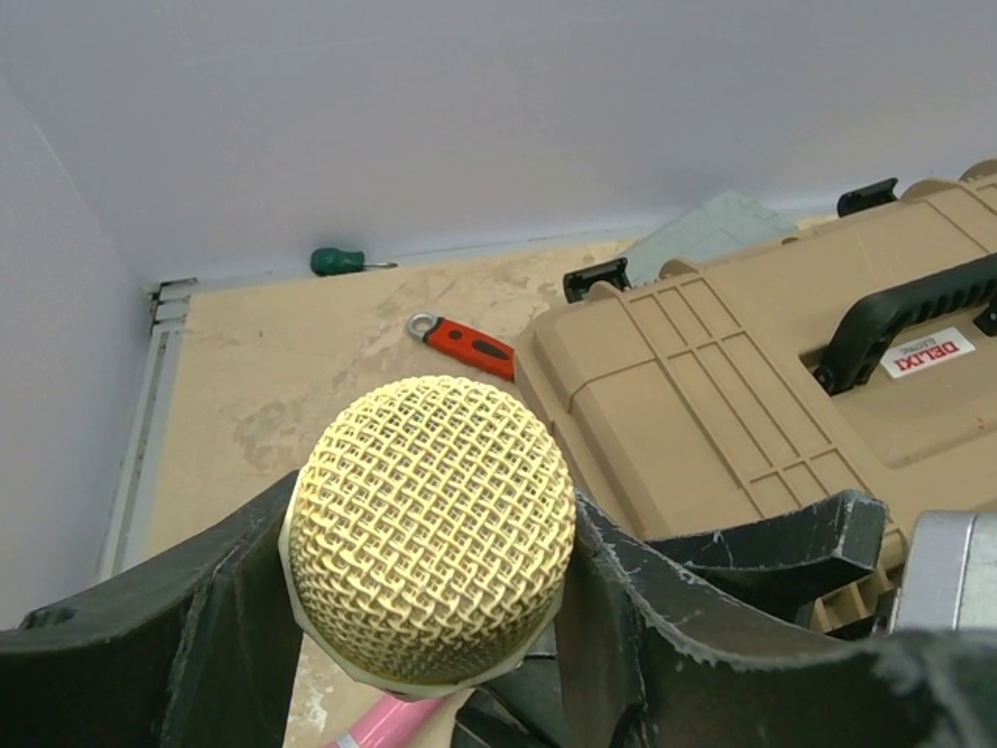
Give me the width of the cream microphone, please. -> 4.8 cm
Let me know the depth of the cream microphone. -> 10.7 cm
